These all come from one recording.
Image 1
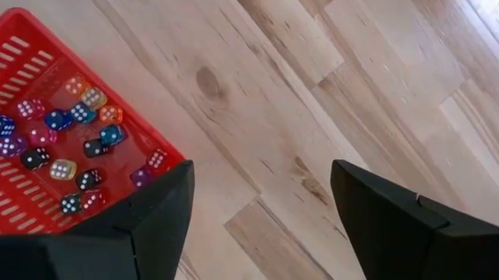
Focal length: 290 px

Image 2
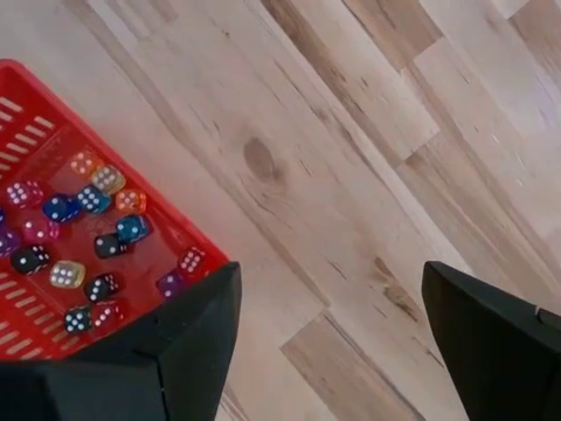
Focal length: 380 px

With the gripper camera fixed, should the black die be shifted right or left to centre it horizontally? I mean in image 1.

right

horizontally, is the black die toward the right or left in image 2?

left

